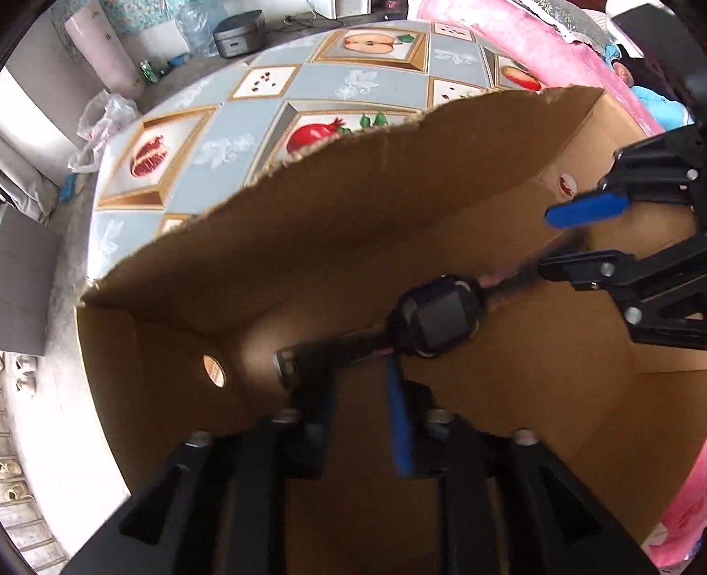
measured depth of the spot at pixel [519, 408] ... 15.6 centimeters
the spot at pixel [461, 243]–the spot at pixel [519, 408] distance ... 12.2 centimeters
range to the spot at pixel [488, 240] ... 18.2 centimeters
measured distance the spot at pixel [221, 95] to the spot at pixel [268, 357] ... 28.9 centimeters
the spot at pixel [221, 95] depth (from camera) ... 24.1 centimeters
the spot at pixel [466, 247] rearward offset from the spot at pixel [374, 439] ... 2.6 centimeters
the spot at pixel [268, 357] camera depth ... 16.2 centimeters
